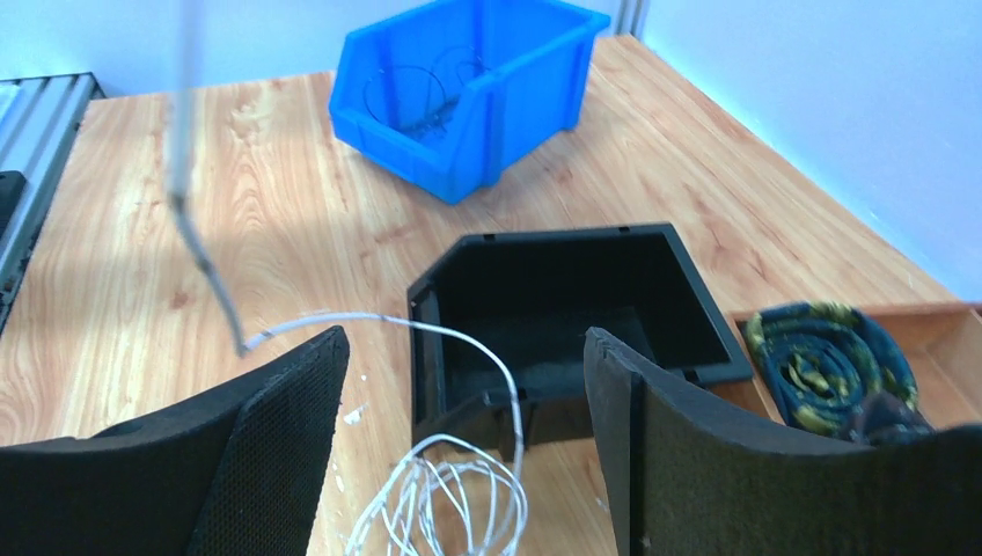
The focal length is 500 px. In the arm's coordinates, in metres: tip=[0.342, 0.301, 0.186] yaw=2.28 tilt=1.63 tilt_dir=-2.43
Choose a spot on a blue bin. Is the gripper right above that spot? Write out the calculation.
Blue bin: pixel (424, 92)
Spot straight below the gripper: (455, 526)
Error right in the picture ≈ -0.056 m
Error up in the picture ≈ 0.424 m
Picture right, in the arm's axes = (cos(yaw), sin(yaw)) = (cos(2.28), sin(2.28)) = (-0.651, 0.759)
Picture up, in the arm's axes = (-sin(yaw), cos(yaw)) = (-0.759, -0.651)
Move = error right × picture right + error up × picture up = -0.056 × (-0.651, 0.759) + 0.424 × (-0.759, -0.651) = (-0.285, -0.319) m
Goal = tip + move = (0.342, 0.301) + (-0.285, -0.319) = (0.057, -0.018) m
Length of the move = √((-0.285)² + (-0.319)²) = 0.428 m
Lined up (within 0.02 m)? 0.428 ≥ 0.02, so no
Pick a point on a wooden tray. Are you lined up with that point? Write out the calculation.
Wooden tray: pixel (936, 330)
Spot straight below the gripper: (455, 526)
Error right in the picture ≈ 0.326 m
Error up in the picture ≈ 0.122 m
Picture right, in the arm's axes = (cos(yaw), sin(yaw)) = (cos(2.28), sin(2.28)) = (-0.651, 0.759)
Picture up, in the arm's axes = (-sin(yaw), cos(yaw)) = (-0.759, -0.651)
Move = error right × picture right + error up × picture up = 0.326 × (-0.651, 0.759) + 0.122 × (-0.759, -0.651) = (-0.305, 0.168) m
Goal = tip + move = (0.342, 0.301) + (-0.305, 0.168) = (0.037, 0.469) m
Length of the move = √((-0.305)² + 0.168²) = 0.348 m
Lined up (within 0.02 m)? 0.348 ≥ 0.02, so no
